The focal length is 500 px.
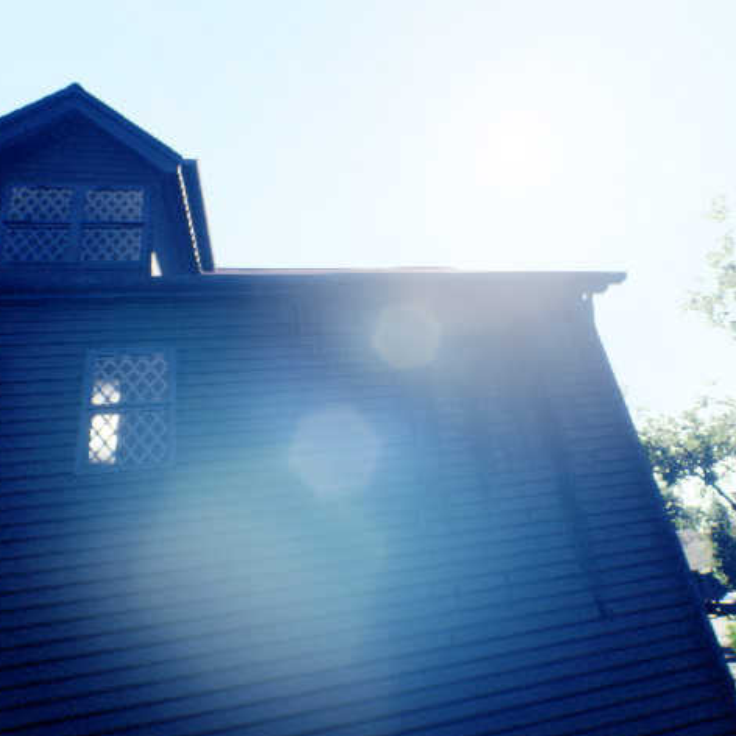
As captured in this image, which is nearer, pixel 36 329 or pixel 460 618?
pixel 460 618

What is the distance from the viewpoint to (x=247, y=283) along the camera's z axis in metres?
6.59

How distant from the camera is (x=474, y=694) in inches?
201

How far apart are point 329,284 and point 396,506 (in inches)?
120

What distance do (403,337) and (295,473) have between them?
2454 millimetres

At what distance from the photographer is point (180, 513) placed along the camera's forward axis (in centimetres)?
550

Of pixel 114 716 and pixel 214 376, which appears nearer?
pixel 114 716

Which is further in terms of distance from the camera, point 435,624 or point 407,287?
point 407,287

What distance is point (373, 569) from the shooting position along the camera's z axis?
18.2 feet

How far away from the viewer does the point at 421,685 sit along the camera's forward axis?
5078mm

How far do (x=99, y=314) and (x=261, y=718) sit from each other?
16.6ft

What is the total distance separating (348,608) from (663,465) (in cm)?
3759

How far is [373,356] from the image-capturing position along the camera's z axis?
6.85 metres

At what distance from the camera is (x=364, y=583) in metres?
5.46

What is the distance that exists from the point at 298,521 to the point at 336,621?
1131 millimetres

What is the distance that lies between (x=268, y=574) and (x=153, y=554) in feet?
4.05

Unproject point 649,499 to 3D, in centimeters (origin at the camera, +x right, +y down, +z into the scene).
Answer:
(374, 176, 650)

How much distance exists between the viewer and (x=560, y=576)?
5.84m

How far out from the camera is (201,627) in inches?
198

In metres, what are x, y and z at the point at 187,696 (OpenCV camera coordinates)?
(-1.73, 3.17, 4.73)

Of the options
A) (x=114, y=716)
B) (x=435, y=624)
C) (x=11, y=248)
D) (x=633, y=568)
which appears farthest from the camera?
(x=11, y=248)

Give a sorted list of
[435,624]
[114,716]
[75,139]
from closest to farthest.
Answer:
1. [114,716]
2. [435,624]
3. [75,139]

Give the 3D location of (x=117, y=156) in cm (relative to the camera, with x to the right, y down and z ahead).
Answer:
(-393, -331, 805)
